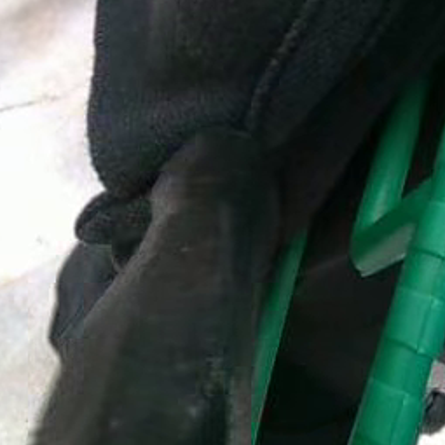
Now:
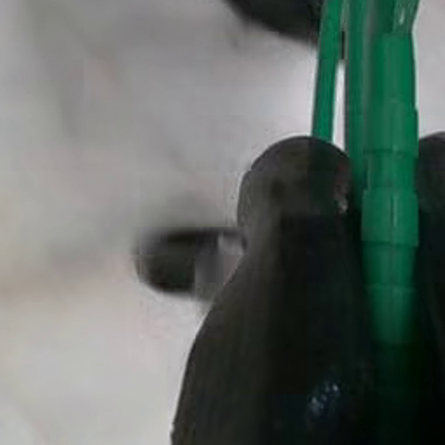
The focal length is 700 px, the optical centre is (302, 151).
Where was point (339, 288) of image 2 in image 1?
on the gripper
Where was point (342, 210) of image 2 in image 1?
on the gripper
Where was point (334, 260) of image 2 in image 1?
on the gripper
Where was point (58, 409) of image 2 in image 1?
out of view
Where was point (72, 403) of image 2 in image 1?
out of view
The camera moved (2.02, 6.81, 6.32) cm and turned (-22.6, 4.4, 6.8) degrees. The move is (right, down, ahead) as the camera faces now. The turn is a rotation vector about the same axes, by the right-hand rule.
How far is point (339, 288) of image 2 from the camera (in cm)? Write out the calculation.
Same point in image 1: it moves with the camera, so can't triangulate
Depth by eye ≈ 6.4 cm
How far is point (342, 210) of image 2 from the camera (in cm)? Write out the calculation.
Same point in image 1: it moves with the camera, so can't triangulate
Depth by eye ≈ 7.6 cm
